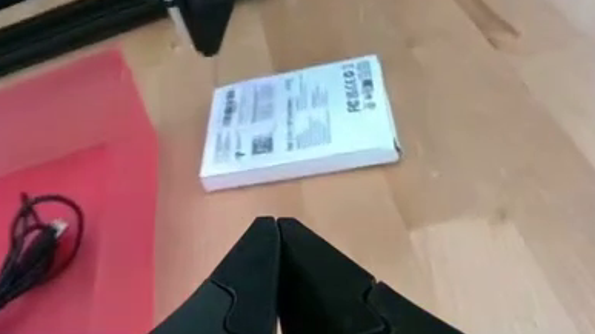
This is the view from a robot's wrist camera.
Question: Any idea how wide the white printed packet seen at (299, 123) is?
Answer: Roughly 12.1 cm

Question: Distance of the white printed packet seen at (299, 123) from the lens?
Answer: Roughly 31.9 cm

